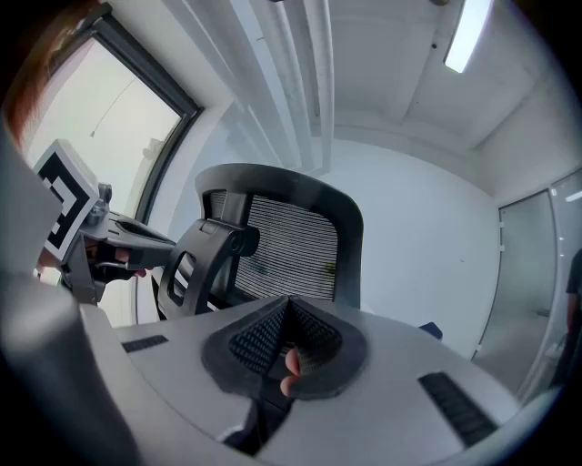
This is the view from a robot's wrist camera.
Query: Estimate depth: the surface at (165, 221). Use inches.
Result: Its depth is about 18.5 inches.
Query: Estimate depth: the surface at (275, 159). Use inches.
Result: Its depth is about 46.2 inches.
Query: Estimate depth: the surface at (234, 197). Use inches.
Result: Its depth is about 5.3 inches.
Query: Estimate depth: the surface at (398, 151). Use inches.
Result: Its depth is about 51.6 inches.
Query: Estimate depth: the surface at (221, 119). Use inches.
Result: Its depth is about 21.2 inches.
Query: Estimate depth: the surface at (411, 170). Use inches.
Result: Its depth is about 48.6 inches.
